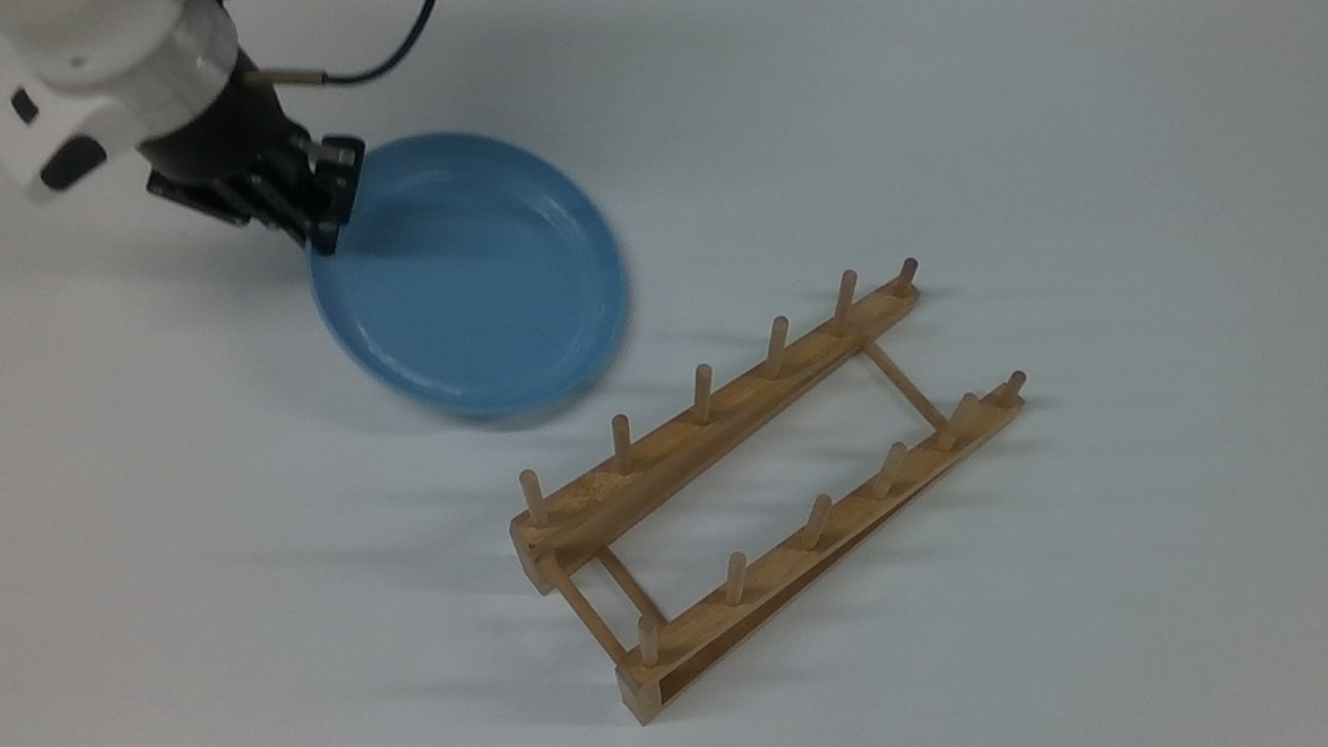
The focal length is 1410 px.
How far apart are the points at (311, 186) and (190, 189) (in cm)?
6.7
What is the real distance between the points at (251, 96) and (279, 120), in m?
0.028
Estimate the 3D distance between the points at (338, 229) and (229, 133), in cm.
14.9
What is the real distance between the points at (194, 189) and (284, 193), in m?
0.060
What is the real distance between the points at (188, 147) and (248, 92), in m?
0.041
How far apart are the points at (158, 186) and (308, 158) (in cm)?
9.9
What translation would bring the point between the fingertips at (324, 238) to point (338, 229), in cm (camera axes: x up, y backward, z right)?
0.5, 1.3, 1.2
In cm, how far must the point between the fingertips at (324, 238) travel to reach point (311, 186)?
5.4
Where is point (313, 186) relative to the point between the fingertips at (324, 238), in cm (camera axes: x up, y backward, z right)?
2.8, 4.6, 0.7
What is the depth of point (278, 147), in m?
0.751
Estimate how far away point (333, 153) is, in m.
0.772
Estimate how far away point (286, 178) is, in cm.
78.0
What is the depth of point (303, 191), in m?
0.824
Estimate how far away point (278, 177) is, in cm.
77.7
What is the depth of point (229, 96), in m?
0.703
